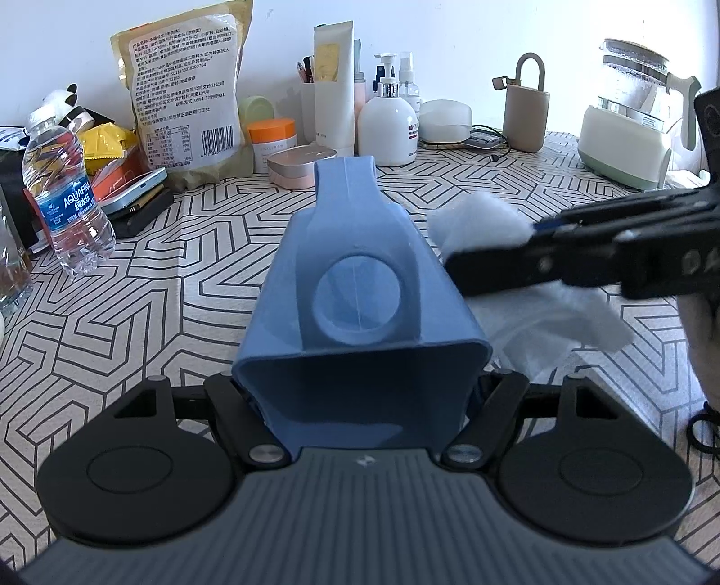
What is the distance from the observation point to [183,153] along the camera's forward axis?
0.293 metres

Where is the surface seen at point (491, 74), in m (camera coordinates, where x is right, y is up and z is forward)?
(0.242, 0.394, 0.511)

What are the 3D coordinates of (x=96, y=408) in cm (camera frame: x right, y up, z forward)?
(-14.1, -6.6, 12.7)

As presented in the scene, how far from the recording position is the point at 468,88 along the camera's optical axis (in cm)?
51.8

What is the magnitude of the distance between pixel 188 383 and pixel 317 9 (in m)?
0.505

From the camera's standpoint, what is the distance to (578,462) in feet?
0.164

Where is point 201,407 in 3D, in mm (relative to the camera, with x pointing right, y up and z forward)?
(-47, -36, 85)

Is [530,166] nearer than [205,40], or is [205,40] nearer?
[205,40]

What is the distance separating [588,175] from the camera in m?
0.409

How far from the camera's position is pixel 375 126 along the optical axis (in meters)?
0.347

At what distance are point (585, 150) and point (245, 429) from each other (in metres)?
0.558

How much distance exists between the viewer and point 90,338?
164 mm

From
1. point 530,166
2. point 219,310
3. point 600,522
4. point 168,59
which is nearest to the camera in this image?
point 600,522

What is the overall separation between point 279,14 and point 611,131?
49.9 centimetres

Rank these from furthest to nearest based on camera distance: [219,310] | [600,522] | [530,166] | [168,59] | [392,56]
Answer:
[530,166], [392,56], [168,59], [219,310], [600,522]

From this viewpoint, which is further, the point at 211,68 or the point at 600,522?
the point at 211,68

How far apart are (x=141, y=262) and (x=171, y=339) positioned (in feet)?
0.358

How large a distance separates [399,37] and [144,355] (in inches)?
21.74

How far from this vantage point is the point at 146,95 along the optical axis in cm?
25.5

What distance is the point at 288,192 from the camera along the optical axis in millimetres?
329

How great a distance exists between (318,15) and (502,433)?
53.9 centimetres

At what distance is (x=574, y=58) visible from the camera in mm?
510

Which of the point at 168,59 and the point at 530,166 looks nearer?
the point at 168,59
